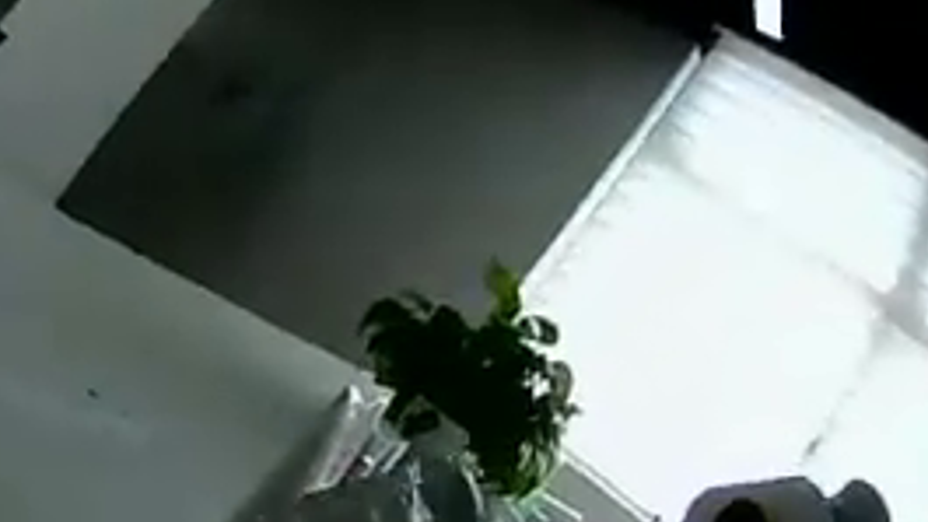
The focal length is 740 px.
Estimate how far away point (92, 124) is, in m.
2.881
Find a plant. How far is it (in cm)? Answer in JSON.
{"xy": [471, 394], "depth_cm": 109.3}
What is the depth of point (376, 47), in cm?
329.9
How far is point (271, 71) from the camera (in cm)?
347.5
